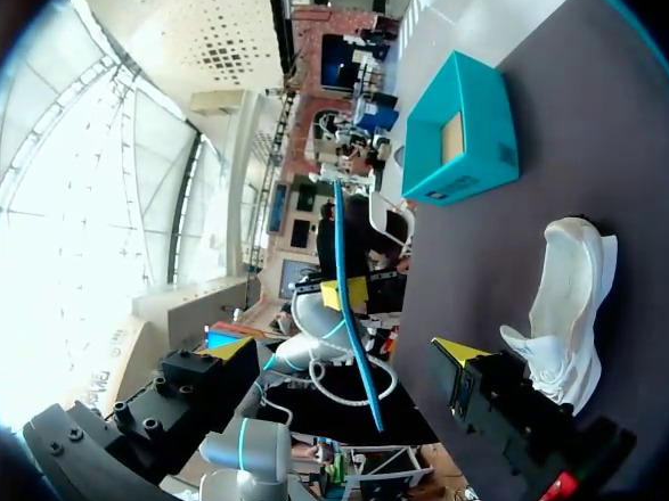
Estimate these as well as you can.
<question>how far away is the point at (184, 190) from the camera in this shot
Roughly is fine.</question>
<answer>About 6.6 metres.</answer>
<question>Work out how far the point at (184, 190) is from the point at (385, 104). Roughly is fine.</question>
<answer>About 6.6 metres.</answer>
<question>i need the depth for the point at (205, 273)
Roughly is fine.</question>
<answer>About 7.5 metres.</answer>
<question>is the camera less than 9 metres away from the point at (385, 104)
Return a boolean.</question>
<answer>True</answer>
<question>Tell me how far into the scene the point at (529, 159) sits, measured from the camera. Roughly is fine.</question>
<answer>About 0.3 metres.</answer>
<question>how far away is the point at (446, 196) from the camera in this shot
Roughly is fine.</question>
<answer>About 0.6 metres.</answer>
